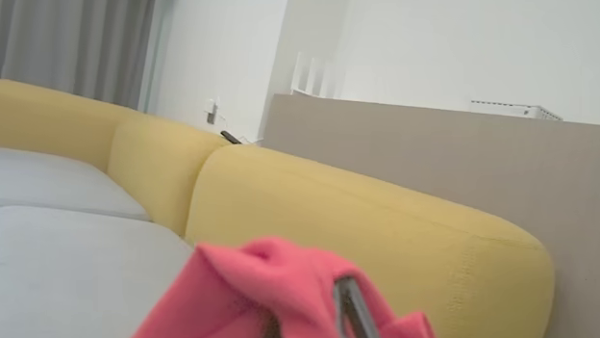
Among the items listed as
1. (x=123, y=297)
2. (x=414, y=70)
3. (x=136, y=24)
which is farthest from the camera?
(x=136, y=24)

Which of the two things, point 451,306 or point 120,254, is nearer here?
point 451,306

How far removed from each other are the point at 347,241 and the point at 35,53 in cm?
295.8

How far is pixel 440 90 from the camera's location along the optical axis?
1540 mm

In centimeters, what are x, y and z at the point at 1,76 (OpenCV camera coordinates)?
(-183.0, -55.8, 304.2)

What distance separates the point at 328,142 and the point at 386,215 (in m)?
0.715

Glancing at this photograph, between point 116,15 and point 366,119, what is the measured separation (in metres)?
2.551

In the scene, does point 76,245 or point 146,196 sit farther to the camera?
point 146,196

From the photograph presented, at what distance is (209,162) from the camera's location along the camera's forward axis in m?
1.562

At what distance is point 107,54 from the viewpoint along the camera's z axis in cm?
335.7

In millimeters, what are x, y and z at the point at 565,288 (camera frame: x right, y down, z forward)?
(500, 221, 836)

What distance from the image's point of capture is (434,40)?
1.608 metres

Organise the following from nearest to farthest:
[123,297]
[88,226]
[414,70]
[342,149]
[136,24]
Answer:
[123,297]
[88,226]
[342,149]
[414,70]
[136,24]

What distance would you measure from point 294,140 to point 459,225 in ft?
3.335

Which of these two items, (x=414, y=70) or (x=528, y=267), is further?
(x=414, y=70)

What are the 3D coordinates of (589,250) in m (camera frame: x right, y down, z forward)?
(0.529, 0.146, 0.820)

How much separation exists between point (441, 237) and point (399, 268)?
8.8 centimetres

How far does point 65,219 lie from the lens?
127.5 cm

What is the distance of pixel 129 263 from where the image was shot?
1038mm

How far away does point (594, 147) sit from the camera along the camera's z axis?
86.2 cm

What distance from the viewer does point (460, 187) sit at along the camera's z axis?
1.091 meters

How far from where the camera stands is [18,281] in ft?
2.728

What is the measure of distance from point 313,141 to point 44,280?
980 mm
